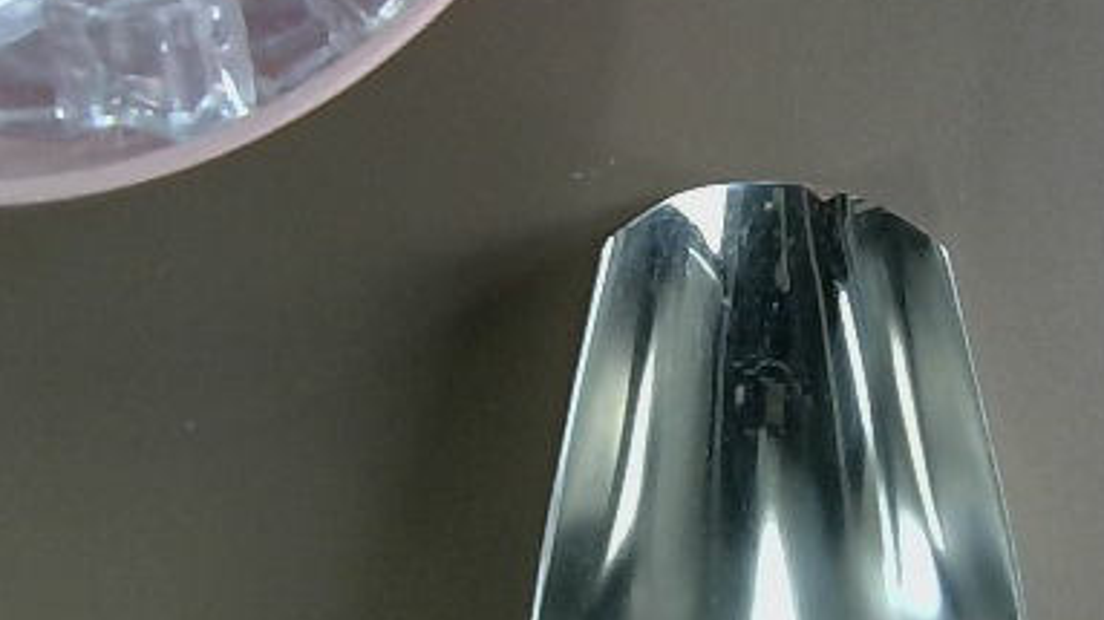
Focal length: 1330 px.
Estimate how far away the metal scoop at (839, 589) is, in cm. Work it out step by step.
True span: about 9.5 cm
Edge pixels: (537, 589), (1018, 589)
Span in the image = 1018 - 537 = 481 px
Distance from the camera = focal length * true span / span in the image = 1330 * 9.5 / 481 = 26.3 cm
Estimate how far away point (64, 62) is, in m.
0.213
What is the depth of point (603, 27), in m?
0.284
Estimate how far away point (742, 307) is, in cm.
27.5
